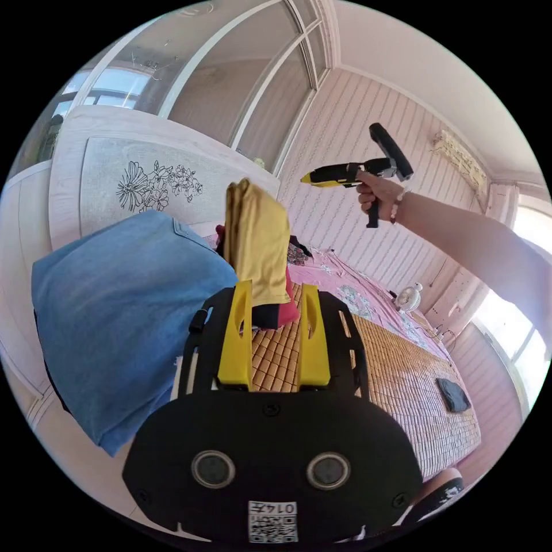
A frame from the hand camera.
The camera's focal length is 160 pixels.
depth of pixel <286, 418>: 4.2 cm
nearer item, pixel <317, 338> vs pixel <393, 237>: pixel <317, 338>
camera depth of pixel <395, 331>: 88.8 cm
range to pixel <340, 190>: 158.1 cm
